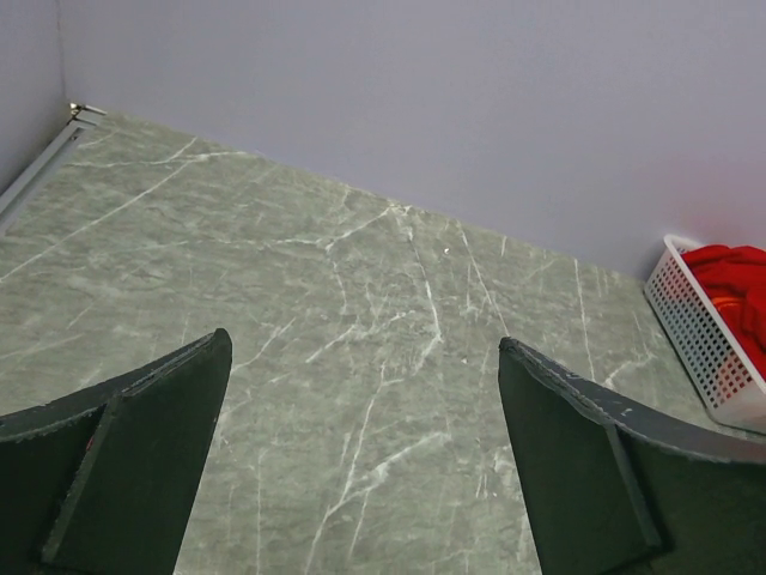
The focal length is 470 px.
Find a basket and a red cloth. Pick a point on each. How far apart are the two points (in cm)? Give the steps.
Basket: pixel (730, 383), depth ≈ 64.7 cm
Red cloth: pixel (730, 274), depth ≈ 70.6 cm
Difference in the image plane ≈ 16.1 cm
Depth difference = 70.6 - 64.7 = 5.9 cm
Total distance = sqrt(difference in the image plane^2 + depth difference^2) = sqrt(16.1^2 + 5.9^2) = 17.1 cm
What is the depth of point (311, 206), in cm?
65.6
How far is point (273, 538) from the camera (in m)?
0.363
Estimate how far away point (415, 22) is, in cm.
57.1
